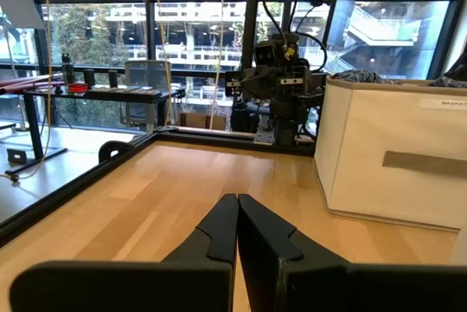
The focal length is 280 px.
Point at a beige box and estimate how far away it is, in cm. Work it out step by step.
Position in the image: (395, 157)
Edge pixels: (391, 220), (406, 82)
Size in pixels = √((406 - 391)² + (220 - 82)²) = 139 px
Real size ≈ 21.8 cm
Depth = focal length × real size / size in pixels = 280 × 21.8 / 139 = 43.9 cm
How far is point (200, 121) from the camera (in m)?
3.686
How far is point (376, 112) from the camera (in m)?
0.404
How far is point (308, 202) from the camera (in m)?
0.506
